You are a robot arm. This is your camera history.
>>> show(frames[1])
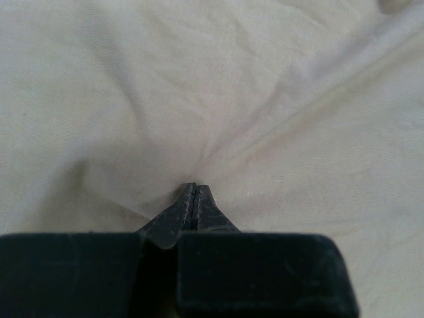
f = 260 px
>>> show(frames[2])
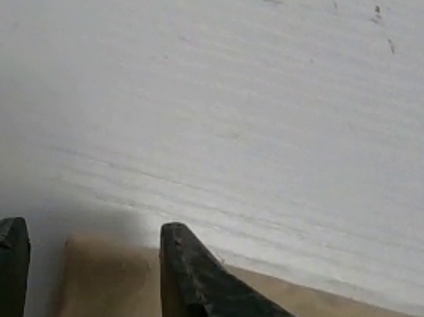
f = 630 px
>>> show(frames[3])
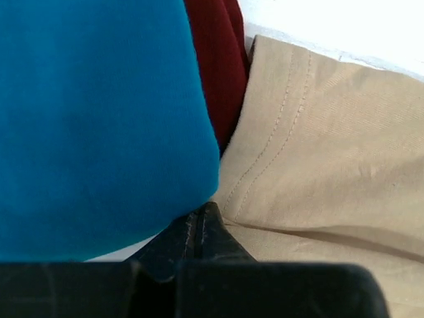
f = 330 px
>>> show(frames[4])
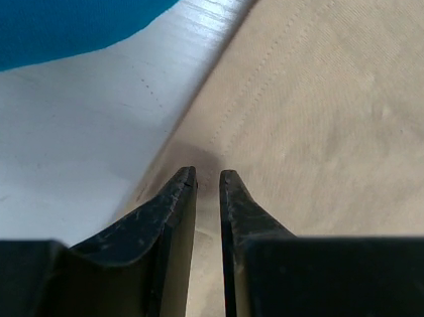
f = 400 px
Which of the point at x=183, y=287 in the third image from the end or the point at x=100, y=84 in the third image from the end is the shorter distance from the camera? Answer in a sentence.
Of the point at x=183, y=287 in the third image from the end and the point at x=100, y=84 in the third image from the end, nearest the camera position is the point at x=183, y=287 in the third image from the end.
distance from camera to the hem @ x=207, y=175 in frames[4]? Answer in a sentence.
The camera sees the hem @ x=207, y=175 in frames[4] at a depth of 168 millimetres.
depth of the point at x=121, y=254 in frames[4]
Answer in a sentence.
Seen from the camera, the point at x=121, y=254 in frames[4] lies at a depth of 73 millimetres.
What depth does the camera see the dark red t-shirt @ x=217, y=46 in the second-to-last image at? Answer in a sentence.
Along the camera's viewing axis, the dark red t-shirt @ x=217, y=46 in the second-to-last image is 117 millimetres out.
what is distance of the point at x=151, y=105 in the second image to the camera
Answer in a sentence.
The point at x=151, y=105 in the second image has a depth from the camera of 174 millimetres.
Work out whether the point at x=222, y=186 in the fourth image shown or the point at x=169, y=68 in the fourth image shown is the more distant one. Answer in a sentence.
Ranking the point at x=222, y=186 in the fourth image shown and the point at x=169, y=68 in the fourth image shown by depth, the farther comes out as the point at x=169, y=68 in the fourth image shown.
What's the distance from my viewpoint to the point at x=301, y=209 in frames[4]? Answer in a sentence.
The camera sees the point at x=301, y=209 in frames[4] at a depth of 179 millimetres.
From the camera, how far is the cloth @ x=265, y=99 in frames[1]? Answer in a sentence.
In camera coordinates, the cloth @ x=265, y=99 in frames[1] has a depth of 159 millimetres.
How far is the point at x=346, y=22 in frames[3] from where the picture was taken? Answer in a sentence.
Looking through the camera, the point at x=346, y=22 in frames[3] is about 139 millimetres away.
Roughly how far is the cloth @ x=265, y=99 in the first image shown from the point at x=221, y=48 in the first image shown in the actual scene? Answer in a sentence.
The distance separating the cloth @ x=265, y=99 in the first image shown and the point at x=221, y=48 in the first image shown is roughly 41 millimetres.
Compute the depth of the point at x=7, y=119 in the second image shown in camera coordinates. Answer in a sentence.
The point at x=7, y=119 in the second image shown appears at a camera distance of 161 millimetres.
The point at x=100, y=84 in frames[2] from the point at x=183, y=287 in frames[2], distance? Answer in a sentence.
Measured point to point, the point at x=100, y=84 in frames[2] and the point at x=183, y=287 in frames[2] are 84 millimetres apart.
